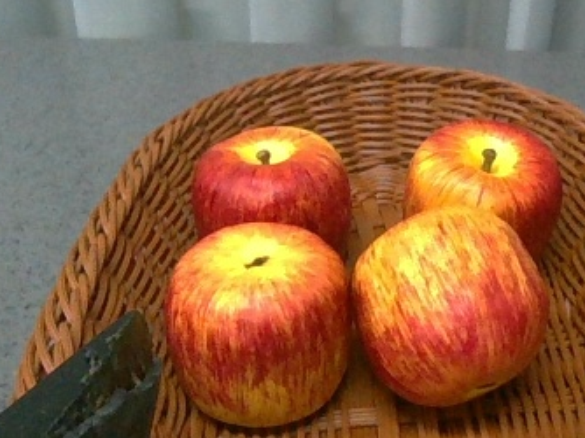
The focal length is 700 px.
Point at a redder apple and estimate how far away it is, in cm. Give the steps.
Pixel: (258, 303)
Edge pixels: (257, 223), (257, 426)
Size in the image = 426 − 223 = 203 px
True size ≈ 7.2 cm
Distance = focal length × true size / size in the image = 700 × 7.2 / 203 = 24.8 cm
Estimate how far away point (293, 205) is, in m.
0.288
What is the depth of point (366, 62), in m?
0.420
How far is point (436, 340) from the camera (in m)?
0.227
